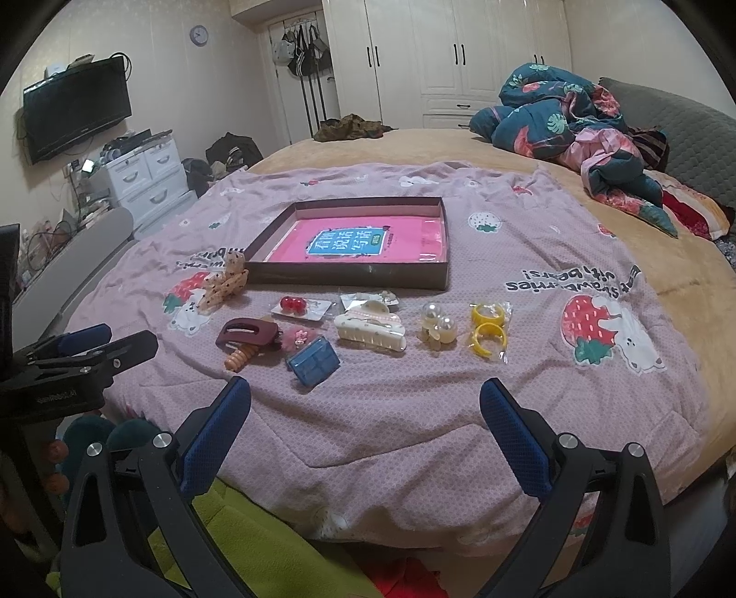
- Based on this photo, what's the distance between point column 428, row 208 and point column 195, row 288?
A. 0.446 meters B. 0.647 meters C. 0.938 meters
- A
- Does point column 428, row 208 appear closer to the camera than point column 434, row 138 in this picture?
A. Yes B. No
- A
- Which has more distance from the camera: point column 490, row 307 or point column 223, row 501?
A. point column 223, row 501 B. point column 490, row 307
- B
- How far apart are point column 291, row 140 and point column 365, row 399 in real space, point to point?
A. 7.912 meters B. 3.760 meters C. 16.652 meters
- B
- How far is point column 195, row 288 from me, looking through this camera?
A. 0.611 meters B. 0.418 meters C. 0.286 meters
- B
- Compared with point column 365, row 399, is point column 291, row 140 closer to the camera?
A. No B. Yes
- A
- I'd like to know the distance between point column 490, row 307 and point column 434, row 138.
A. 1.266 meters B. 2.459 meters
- A
